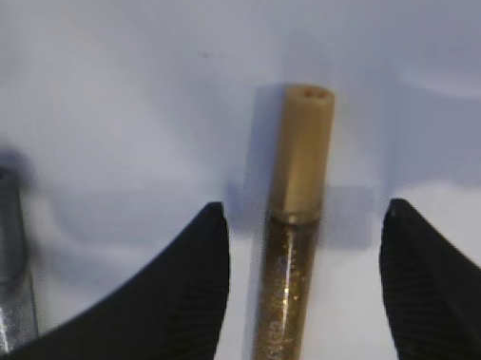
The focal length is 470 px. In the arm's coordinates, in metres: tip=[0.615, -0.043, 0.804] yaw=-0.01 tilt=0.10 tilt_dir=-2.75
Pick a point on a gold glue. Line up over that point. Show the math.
Gold glue: pixel (297, 220)
Where the gripper would land: (301, 214)
Gap right in the picture ≈ -0.001 m
Gap up in the picture ≈ 0.003 m
Picture right, in the arm's axes = (cos(yaw), sin(yaw)) = (cos(-0.01), sin(-0.01)) = (1.000, -0.010)
Picture up, in the arm's axes = (-sin(yaw), cos(yaw)) = (0.010, 1.000)
Move = gap right × picture right + gap up × picture up = -0.001 × (1.000, -0.010) + 0.003 × (0.010, 1.000) = (-0.001, 0.003) m
New position = tip + move = (0.615, -0.043) + (-0.001, 0.003) = (0.614, -0.040) m
Distance to move = √((-0.001)² + 0.003²) = 0.003 m
Already lined up (within 0.02 m)? 0.003 < 0.02, so yes
